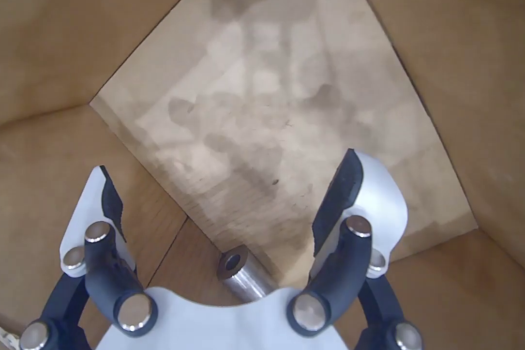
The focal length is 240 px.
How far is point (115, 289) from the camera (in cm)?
6.6
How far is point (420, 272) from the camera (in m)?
0.19
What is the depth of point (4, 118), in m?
0.14
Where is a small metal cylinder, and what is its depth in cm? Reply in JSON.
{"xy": [245, 274], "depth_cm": 20.8}
